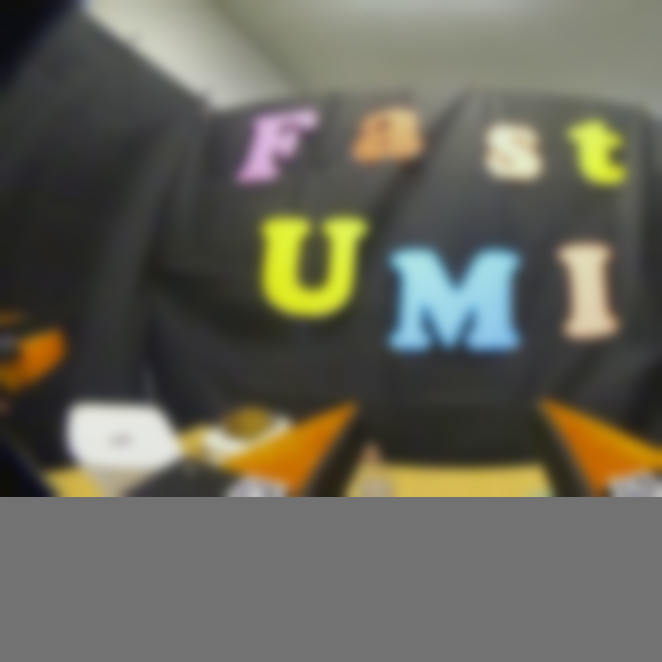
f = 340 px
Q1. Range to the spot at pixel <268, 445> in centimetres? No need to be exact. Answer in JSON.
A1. {"answer_cm": 10}

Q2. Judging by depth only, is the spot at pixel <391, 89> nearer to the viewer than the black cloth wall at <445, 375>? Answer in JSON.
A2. {"answer": false}

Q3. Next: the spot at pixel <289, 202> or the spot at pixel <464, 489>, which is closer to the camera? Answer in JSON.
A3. {"answer": "spot at pixel <464, 489>"}

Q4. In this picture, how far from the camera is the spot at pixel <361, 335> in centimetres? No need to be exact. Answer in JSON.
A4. {"answer_cm": 86}

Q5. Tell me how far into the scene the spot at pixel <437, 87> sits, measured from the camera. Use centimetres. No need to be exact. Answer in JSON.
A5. {"answer_cm": 105}

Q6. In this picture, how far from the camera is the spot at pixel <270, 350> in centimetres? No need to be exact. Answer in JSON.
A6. {"answer_cm": 93}

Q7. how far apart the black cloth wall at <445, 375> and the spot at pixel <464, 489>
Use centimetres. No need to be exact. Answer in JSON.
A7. {"answer_cm": 34}

